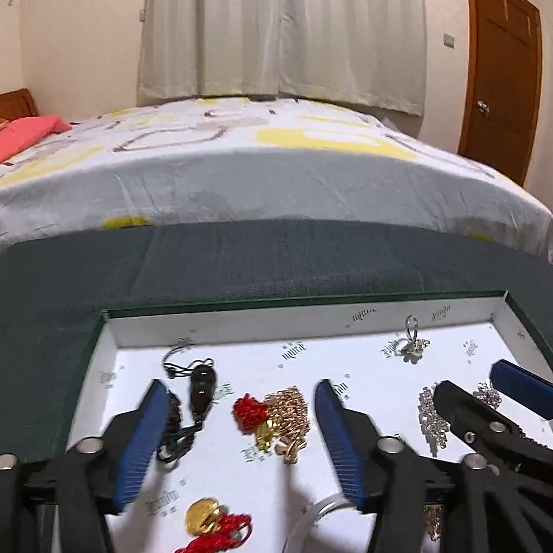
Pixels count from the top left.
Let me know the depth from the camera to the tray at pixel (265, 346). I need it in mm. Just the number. 204
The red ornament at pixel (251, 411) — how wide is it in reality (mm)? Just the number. 17
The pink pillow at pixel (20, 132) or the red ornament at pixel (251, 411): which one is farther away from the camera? pink pillow
